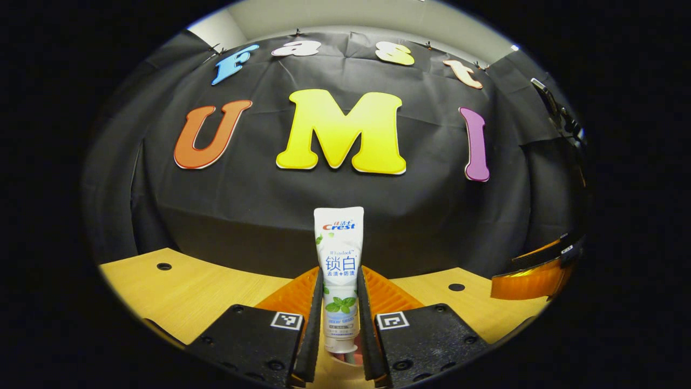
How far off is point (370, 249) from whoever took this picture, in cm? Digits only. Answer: 43.6
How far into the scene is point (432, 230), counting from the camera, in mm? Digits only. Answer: 439
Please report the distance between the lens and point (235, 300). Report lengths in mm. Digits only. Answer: 236
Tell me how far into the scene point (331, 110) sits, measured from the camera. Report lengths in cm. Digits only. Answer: 44.0
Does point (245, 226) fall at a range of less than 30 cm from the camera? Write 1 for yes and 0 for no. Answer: 0
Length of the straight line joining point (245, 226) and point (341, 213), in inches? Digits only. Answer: 14.0
